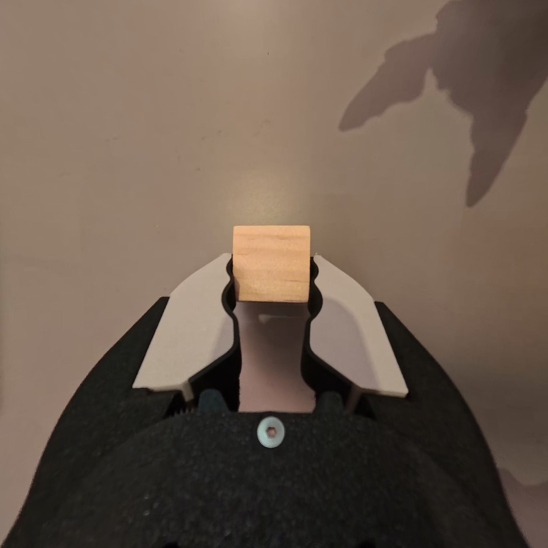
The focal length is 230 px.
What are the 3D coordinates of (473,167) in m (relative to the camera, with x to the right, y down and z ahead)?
(0.177, -0.094, 0.204)

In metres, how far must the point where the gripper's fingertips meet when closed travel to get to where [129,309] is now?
0.149

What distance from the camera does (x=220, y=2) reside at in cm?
20.3

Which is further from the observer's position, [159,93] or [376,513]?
[159,93]

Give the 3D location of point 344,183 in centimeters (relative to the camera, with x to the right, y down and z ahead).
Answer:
(6.3, -8.0, 20.5)

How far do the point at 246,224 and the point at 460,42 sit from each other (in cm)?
24.8

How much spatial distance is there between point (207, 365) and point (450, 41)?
32.1 cm

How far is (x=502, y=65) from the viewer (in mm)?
203

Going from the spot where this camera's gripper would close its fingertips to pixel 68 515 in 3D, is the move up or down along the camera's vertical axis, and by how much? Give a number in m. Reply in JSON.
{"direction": "down", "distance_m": 0.050}

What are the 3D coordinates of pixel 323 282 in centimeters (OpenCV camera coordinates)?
(2.2, 0.4, 10.3)

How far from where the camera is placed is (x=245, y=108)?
0.670ft

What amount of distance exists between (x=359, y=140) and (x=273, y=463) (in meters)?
0.235

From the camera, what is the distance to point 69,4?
0.667 feet

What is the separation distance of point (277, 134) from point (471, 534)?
0.238 metres

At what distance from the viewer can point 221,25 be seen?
0.204 m

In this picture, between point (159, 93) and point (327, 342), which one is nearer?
point (327, 342)

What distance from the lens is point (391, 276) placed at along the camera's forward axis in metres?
0.205

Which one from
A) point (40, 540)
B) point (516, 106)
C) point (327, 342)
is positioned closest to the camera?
point (40, 540)

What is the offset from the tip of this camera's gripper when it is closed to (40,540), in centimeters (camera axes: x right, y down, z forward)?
(-3.7, 5.3, -10.7)

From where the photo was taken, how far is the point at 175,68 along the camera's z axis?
20.4cm

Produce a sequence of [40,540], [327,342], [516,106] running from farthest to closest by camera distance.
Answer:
[516,106] → [327,342] → [40,540]

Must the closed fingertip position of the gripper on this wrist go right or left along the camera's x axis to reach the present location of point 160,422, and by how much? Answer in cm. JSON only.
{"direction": "left", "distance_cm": 2.4}

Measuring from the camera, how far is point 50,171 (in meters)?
0.205

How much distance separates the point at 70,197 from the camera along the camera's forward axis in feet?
0.673

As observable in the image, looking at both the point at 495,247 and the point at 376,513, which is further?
the point at 495,247

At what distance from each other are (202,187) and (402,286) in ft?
0.653

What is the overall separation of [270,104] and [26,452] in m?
0.380
